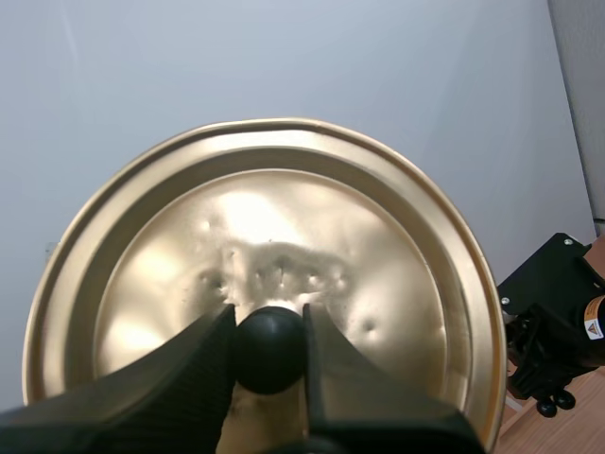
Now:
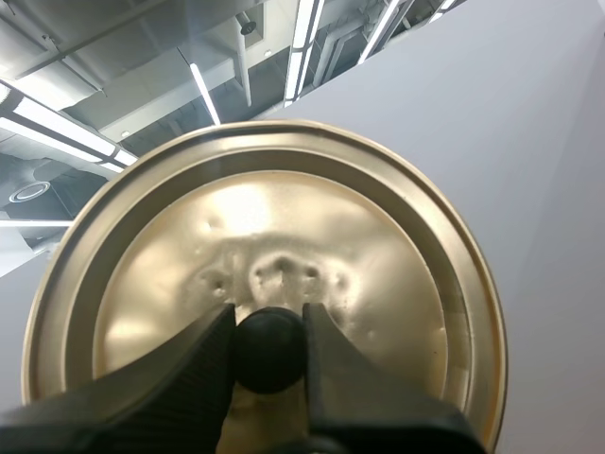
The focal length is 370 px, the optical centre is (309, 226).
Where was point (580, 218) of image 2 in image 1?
[467, 111]
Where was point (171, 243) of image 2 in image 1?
moved
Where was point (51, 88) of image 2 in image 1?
out of view
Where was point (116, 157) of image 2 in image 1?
out of view
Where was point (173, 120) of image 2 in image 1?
out of view
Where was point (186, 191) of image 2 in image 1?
moved
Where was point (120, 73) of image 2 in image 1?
out of view
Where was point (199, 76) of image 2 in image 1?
out of view
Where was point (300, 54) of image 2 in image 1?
out of view
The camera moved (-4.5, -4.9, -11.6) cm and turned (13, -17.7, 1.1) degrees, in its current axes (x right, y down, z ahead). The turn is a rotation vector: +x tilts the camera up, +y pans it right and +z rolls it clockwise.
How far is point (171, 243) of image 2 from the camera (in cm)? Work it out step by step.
Same point in image 1: it moved, so can't triangulate
Estimated depth ≈ 14.7 cm
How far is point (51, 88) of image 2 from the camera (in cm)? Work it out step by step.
Same point in image 1: out of view, so can't triangulate
Estimated depth ≈ 261.7 cm
